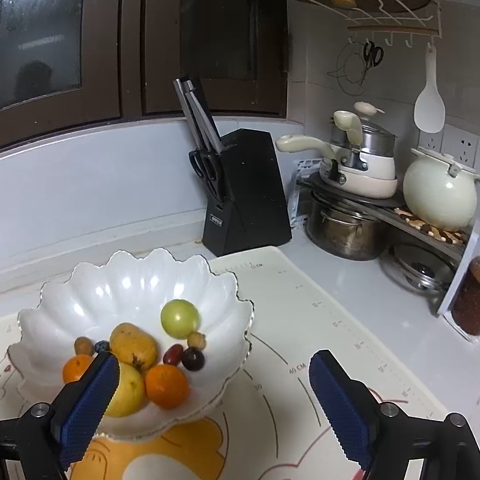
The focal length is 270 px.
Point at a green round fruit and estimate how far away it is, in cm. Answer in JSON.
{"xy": [179, 313], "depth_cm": 31.6}
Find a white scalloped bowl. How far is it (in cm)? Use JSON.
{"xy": [130, 287], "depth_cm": 38.5}
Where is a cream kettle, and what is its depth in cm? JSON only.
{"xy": [438, 186], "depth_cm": 31.9}
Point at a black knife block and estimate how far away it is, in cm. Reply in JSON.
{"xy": [250, 218], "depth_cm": 47.7}
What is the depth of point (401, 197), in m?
0.451
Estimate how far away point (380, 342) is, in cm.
33.1
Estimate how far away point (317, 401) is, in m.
0.266
